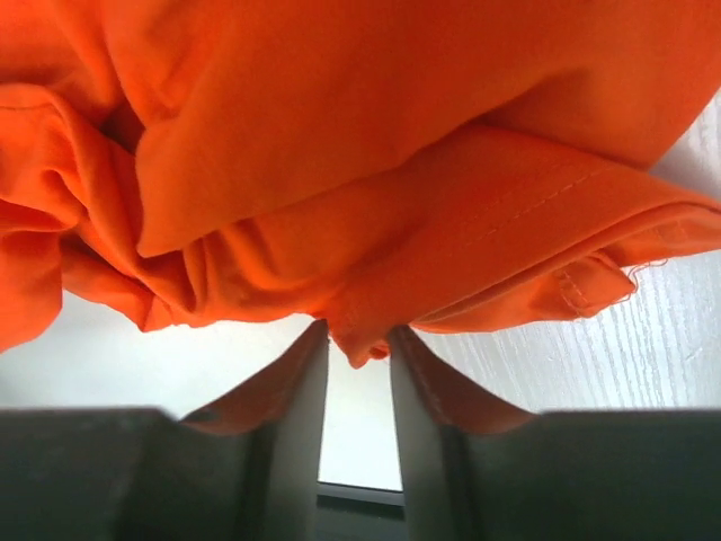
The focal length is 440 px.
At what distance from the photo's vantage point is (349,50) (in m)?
0.10

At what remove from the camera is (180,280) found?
135mm

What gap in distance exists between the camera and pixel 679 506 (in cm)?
2.9

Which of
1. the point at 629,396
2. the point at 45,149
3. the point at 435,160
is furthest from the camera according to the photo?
the point at 629,396

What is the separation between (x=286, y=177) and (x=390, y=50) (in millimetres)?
41

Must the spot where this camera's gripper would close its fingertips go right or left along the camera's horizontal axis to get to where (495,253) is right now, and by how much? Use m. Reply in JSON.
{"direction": "right", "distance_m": 0.038}

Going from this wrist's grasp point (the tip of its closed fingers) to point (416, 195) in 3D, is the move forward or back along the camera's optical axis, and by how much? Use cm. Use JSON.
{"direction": "back", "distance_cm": 2.5}

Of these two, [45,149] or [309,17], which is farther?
[45,149]

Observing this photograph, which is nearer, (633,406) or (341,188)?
(341,188)

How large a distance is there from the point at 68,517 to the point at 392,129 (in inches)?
4.05

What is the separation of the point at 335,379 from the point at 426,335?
0.226 feet

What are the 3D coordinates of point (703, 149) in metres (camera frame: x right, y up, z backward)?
(0.091, 0.034, -0.116)

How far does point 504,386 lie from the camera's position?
7.76 inches

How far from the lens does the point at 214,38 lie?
10.9cm

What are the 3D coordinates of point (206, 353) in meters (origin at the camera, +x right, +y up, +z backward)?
(-0.096, -0.047, -0.271)

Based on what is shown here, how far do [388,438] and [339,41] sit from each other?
0.22 meters

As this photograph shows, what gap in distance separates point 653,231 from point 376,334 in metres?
0.08

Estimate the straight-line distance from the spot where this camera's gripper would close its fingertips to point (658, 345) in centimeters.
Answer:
10.9

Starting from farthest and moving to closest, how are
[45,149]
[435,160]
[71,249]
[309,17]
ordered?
[71,249]
[45,149]
[435,160]
[309,17]

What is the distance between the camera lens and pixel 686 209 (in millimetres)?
104

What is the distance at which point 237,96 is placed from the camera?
10.8 centimetres

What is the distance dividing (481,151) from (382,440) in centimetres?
19.5

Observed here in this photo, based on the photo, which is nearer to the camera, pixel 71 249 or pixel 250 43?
pixel 250 43

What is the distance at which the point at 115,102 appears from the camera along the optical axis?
14.4 cm

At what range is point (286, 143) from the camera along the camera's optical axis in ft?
0.37

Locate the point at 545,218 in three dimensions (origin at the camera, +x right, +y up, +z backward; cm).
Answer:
(4.7, 1.5, -11.2)

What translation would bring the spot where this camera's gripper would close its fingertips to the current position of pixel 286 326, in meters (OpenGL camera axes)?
(-0.037, -0.008, -0.076)
